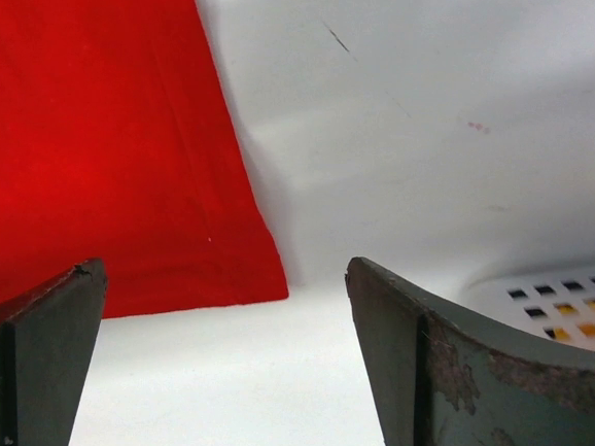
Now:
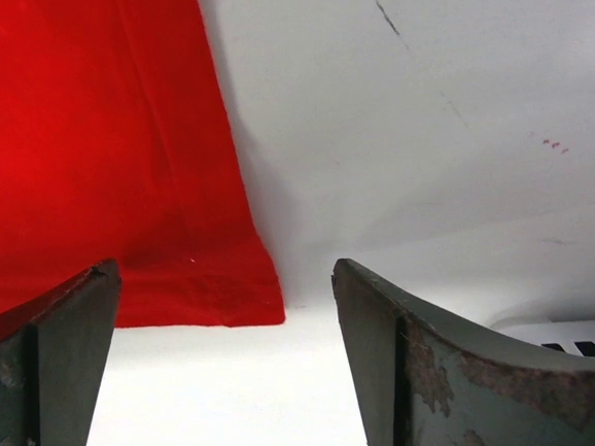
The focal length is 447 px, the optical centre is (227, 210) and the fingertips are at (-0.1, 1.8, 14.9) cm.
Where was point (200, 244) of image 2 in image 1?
[215, 230]
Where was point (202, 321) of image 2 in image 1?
[219, 302]
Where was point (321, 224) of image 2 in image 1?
[312, 205]
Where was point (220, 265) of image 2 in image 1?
[232, 246]
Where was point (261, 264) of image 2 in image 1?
[266, 243]
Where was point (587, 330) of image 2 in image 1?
[544, 277]
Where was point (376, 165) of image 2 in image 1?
[348, 152]
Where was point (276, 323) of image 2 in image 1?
[281, 299]
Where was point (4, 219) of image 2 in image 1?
[60, 217]
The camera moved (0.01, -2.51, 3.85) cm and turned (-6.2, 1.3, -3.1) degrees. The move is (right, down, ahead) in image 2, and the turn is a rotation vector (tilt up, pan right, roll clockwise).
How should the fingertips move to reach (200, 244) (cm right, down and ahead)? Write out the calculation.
Match in image 1: (215, 230)
Lens distortion: small
Without the rotation = (215, 230) rotated by (6.2, -1.3, 3.1) degrees = (205, 181)
Shift in y = 181 - 244 = -63 px
Pixels from centre = 181 - 210 = -29 px
Depth = (focal length × move down - pixels from centre × move ahead) / shift = (447 × (-2.51) - (-29) × 3.85) / (-63) = (-1121.97 - (-111.65)) / (-63) = -1010.32 / (-63) = 16.0 cm
Right of the camera = (x - centre x) × depth / focal length = (200 - 227) × 16.0 / 447 = -1.0 cm
Down from the camera = (y - centre y) × depth / focal length = (244 - 210) × 16.0 / 447 = 1.2 cm
Offset = (right, down, depth) - fingertips = (-1.0, 1.2, 16.0) - (-0.1, 1.8, 14.9) = (-0.9, -0.6, 1.1) cm
Between the fingers? maybe
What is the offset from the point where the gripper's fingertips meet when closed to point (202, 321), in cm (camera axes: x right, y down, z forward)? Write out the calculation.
Match in image 1: (219, 302)
Lens distortion: small
Without the rotation = (219, 302) rotated by (6.2, -1.3, 3.1) degrees = (205, 252)
Shift in y = 252 - 321 = -69 px
Pixels from centre = 252 - 210 = 42 px
Depth = (focal length × move down - pixels from centre × move ahead) / shift = (447 × (-2.51) - 42 × 3.85) / (-69) = (-1121.97 - 161.7) / (-69) = -1283.67 / (-69) = 18.6 cm
Right of the camera = (x - centre x) × depth / focal length = (202 - 227) × 18.6 / 447 = -1.0 cm
Down from the camera = (y - centre y) × depth / focal length = (321 - 210) × 18.6 / 447 = 4.6 cm
Offset = (right, down, depth) - fingertips = (-1.0, 4.6, 18.6) - (-0.1, 1.8, 14.9) = (-0.9, 2.8, 3.7) cm
Between the fingers? no
